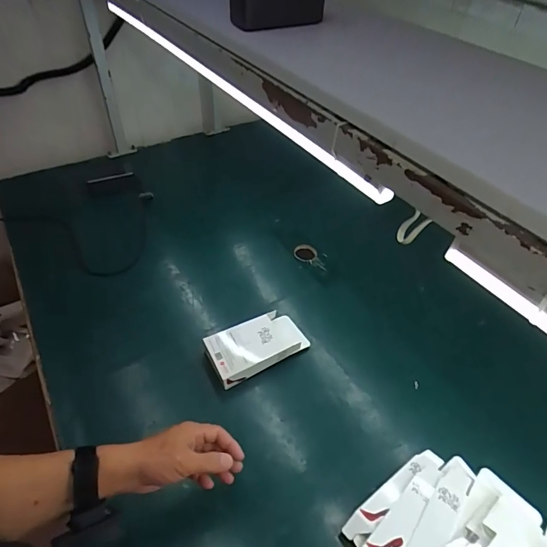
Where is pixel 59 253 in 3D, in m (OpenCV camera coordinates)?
(-0.484, -0.045, 0.890)

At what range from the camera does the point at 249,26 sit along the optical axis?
1.677 ft

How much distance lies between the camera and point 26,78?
102.8 cm

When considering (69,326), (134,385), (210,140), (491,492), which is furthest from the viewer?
(210,140)

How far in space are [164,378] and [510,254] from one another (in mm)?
602

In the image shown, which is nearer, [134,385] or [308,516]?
[308,516]

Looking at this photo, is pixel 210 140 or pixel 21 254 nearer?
pixel 21 254

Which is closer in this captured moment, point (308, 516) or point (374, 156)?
point (374, 156)

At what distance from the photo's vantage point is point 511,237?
292mm

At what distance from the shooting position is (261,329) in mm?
749

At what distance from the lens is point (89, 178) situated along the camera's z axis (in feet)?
3.464

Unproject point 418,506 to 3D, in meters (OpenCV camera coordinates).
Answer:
(0.203, 0.327, 0.550)

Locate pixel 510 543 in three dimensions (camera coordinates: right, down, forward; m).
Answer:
(0.286, 0.326, 0.475)

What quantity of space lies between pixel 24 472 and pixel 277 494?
0.348 meters

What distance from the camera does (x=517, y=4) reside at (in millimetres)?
1012

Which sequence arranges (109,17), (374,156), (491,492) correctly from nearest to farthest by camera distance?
1. (374,156)
2. (491,492)
3. (109,17)

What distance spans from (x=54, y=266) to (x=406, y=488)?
2.711 ft

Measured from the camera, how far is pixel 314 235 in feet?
3.027

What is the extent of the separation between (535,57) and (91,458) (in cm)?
137.6

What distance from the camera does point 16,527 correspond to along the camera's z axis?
0.394m

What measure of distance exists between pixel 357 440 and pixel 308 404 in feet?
0.326

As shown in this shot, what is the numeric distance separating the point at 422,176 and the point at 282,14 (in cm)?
31.4

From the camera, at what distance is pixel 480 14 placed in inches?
43.36
